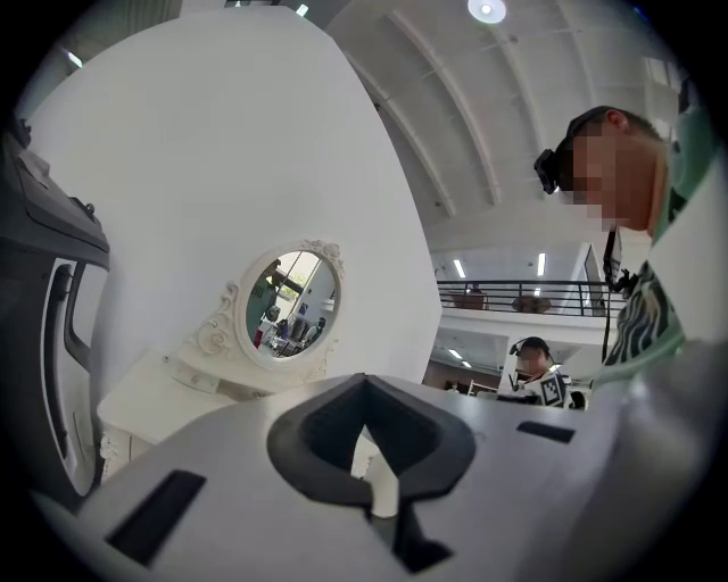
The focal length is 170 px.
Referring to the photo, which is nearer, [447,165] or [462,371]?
[447,165]

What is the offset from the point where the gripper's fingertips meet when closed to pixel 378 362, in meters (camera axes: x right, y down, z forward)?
(0.104, 0.492, 1.142)

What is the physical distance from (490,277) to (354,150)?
22.840 feet

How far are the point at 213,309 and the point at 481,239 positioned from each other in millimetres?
6337

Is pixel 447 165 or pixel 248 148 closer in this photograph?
pixel 248 148

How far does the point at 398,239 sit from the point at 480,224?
526.3cm

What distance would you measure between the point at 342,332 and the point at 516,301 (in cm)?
432.4

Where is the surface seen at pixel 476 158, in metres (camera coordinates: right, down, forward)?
(3.175, -3.752, 3.605)

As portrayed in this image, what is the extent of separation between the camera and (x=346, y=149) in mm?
978

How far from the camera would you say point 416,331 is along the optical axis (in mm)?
1675

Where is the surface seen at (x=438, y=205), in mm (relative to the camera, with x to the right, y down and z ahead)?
(2558, -2939, 5225)

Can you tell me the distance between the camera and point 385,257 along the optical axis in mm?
1265

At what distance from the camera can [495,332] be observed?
302.5 centimetres

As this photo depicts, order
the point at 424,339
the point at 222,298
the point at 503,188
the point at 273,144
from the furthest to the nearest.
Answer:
the point at 503,188 → the point at 424,339 → the point at 273,144 → the point at 222,298

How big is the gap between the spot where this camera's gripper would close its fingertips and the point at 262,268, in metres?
0.753

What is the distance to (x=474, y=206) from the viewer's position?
4.864m

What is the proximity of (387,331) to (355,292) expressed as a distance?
46.0 centimetres

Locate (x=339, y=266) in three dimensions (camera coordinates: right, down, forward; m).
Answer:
(-0.136, -0.140, 0.962)

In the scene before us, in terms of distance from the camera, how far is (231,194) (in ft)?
1.874

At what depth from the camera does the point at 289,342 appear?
81.3 cm

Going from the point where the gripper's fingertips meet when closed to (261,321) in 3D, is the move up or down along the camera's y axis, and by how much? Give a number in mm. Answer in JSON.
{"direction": "down", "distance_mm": 87}

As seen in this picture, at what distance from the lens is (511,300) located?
3.399 meters

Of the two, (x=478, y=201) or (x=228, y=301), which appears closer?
(x=228, y=301)

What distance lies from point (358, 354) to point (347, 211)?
3.023ft

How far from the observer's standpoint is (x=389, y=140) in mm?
1359

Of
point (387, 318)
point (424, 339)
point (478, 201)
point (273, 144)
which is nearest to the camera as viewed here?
point (273, 144)

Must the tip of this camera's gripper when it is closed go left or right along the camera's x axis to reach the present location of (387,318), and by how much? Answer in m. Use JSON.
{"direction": "right", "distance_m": 0.176}
